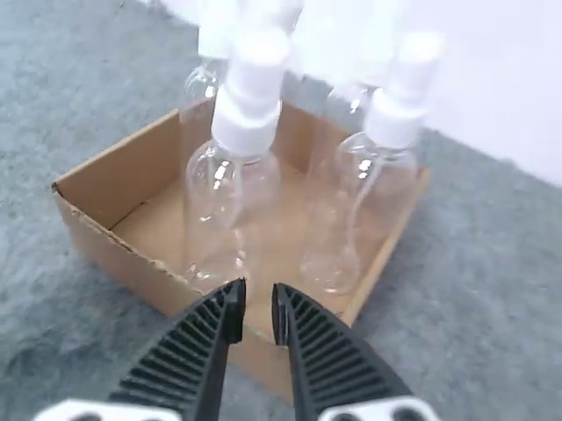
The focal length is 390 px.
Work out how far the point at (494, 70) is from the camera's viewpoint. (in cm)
38.0 centimeters.
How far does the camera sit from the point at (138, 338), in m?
0.213 meters.
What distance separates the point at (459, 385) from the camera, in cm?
23.1 centimeters.
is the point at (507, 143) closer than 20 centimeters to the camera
Nope.
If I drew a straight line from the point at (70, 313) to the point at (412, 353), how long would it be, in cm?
19.7 centimeters.
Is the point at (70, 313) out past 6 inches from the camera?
Yep.
